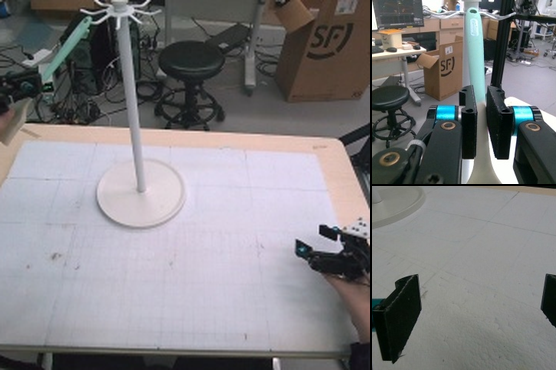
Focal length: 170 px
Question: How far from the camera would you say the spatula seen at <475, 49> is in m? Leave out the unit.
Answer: 0.12

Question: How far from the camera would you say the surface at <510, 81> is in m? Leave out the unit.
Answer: 2.77

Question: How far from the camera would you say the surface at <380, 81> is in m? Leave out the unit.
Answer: 2.44

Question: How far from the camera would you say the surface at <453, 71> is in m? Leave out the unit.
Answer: 2.06

